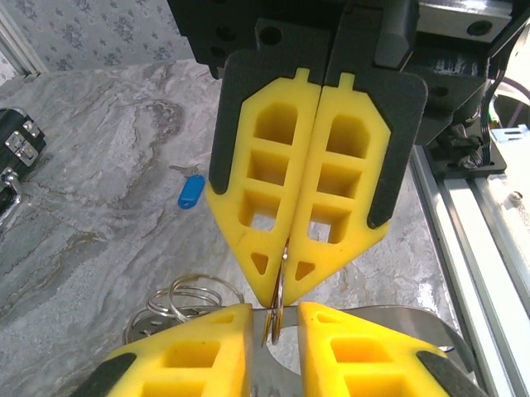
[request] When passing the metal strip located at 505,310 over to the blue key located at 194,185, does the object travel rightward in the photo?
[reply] No.
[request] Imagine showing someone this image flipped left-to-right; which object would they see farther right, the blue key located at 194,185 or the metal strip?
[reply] The blue key.
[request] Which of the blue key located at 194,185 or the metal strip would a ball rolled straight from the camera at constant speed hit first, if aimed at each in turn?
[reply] The metal strip.
